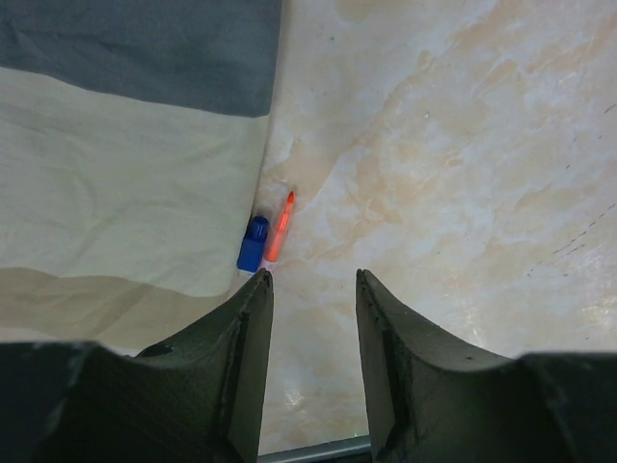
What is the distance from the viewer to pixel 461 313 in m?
0.24

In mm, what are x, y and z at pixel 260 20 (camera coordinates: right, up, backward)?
(-21, 84, -149)

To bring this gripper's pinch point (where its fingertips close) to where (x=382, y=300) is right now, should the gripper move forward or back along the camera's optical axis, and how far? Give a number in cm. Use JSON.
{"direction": "back", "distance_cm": 3.7}

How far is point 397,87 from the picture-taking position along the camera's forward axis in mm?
176

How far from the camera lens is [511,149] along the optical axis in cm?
18.7

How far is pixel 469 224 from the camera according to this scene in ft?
0.69

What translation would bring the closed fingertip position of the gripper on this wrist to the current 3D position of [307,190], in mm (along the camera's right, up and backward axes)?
(-4, 42, -58)

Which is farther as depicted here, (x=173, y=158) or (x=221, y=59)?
(x=173, y=158)

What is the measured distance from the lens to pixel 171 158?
18.1cm

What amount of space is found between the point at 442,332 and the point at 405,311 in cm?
1.5

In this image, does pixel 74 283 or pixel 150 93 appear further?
pixel 74 283

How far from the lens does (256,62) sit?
15.8 cm

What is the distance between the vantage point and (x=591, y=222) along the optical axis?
0.20 metres

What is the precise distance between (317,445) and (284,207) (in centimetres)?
24.7

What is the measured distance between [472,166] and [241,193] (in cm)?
12.0

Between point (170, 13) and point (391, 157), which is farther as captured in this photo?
point (391, 157)

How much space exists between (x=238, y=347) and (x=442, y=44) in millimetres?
155

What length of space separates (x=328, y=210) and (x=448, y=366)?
154mm

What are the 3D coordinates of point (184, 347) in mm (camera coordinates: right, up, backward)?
(-26, -23, -76)

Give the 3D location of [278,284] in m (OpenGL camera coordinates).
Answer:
(-0.023, -0.034, -0.244)

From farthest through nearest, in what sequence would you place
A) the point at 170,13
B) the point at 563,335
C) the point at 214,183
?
the point at 563,335
the point at 214,183
the point at 170,13

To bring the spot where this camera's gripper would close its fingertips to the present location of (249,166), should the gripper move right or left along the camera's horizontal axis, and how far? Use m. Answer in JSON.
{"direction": "left", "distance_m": 0.033}

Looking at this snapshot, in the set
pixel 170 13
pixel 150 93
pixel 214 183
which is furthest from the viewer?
pixel 214 183

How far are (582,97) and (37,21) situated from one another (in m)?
0.23

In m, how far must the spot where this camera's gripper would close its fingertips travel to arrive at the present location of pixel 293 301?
0.11

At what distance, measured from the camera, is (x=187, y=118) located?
0.17m

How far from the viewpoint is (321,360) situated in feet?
0.92
